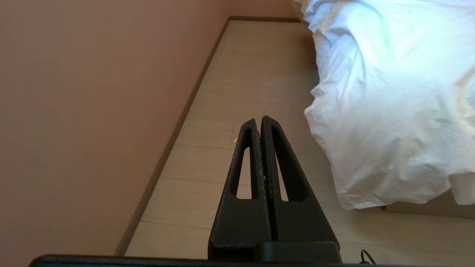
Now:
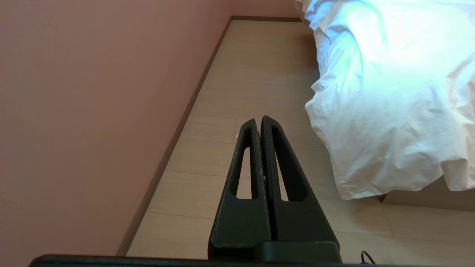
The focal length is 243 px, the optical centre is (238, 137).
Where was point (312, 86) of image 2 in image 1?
[312, 92]
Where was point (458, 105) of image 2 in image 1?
[466, 114]
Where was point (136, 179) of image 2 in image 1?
[129, 188]
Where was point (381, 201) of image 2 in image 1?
[383, 209]
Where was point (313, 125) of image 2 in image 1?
[313, 132]
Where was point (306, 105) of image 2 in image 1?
[306, 111]
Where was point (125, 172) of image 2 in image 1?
[118, 181]
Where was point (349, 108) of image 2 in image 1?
[350, 115]
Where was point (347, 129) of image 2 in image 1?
[348, 138]
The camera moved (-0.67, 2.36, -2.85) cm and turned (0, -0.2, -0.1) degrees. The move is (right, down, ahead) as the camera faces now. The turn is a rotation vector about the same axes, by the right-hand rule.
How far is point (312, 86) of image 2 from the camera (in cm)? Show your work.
Match in image 1: (312, 92)
Lens distortion: small
With the camera's turn undone = (312, 92) rotated by (0, 0.2, 0.1) degrees = (313, 92)
Parallax in y = 92 - 86 = 6 px, too small to triangulate
Depth ~ 81.1 cm
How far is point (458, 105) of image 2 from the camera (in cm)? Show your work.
Match in image 1: (466, 114)
Lens distortion: small
With the camera's turn undone = (466, 114) rotated by (0, 0.2, 0.1) degrees = (468, 114)
Parallax in x = 468 - 458 = 10 px
Pixels from centre = 468 - 238 = 230 px
Depth = (focal length * move right - pixels from centre * move ahead) / parallax = (243 * (-0.67) - 230 * (-2.85)) / 10 = (-162.81 - (-655.5)) / 10 = 492.69 / 10 = 49.3 cm
